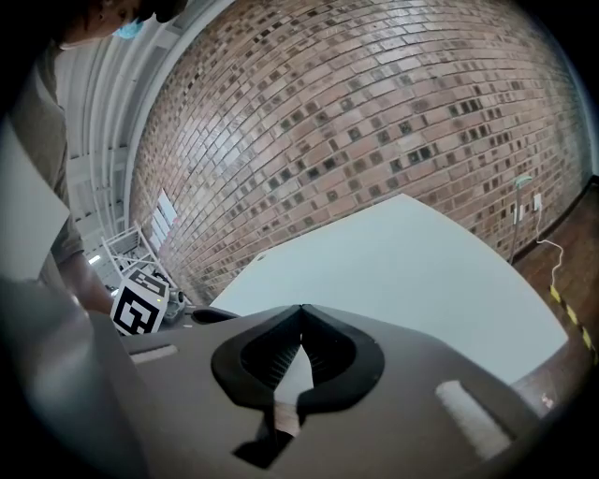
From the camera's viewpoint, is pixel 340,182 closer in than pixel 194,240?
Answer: yes
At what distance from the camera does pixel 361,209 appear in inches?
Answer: 22.2
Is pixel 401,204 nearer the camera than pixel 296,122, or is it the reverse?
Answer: pixel 401,204
